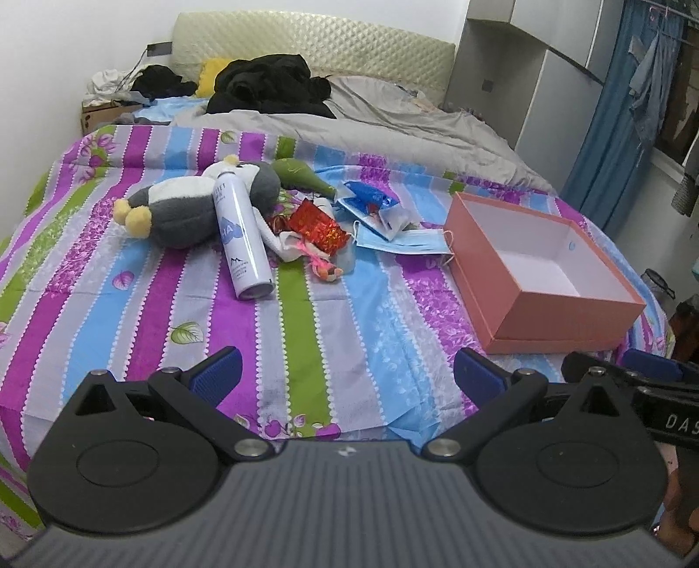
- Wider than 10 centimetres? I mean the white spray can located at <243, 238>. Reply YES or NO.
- NO
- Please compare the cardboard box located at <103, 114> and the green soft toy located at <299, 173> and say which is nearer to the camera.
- The green soft toy
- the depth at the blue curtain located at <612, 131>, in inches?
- 68.6 inches
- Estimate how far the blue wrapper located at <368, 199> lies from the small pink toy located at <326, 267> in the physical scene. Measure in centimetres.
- 19.1 centimetres
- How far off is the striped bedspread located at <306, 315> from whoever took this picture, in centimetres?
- 46.3 centimetres
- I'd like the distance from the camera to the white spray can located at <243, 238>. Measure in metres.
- 0.466 metres
